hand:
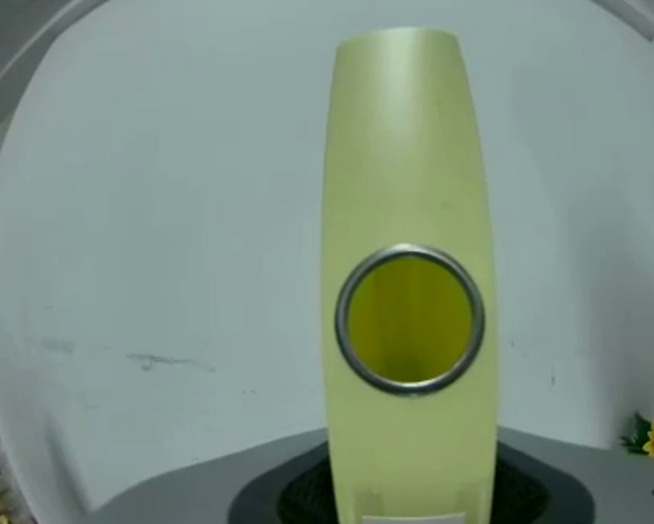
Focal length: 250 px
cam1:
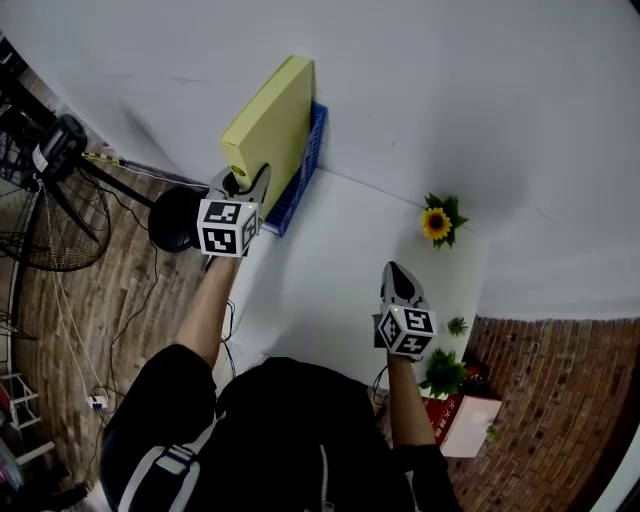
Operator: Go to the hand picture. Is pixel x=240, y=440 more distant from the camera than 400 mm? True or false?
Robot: False.
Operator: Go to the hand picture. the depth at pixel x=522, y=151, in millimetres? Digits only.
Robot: 278
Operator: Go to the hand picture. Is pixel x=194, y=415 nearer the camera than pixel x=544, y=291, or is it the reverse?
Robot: pixel x=544, y=291
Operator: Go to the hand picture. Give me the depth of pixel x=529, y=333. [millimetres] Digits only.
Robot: 243
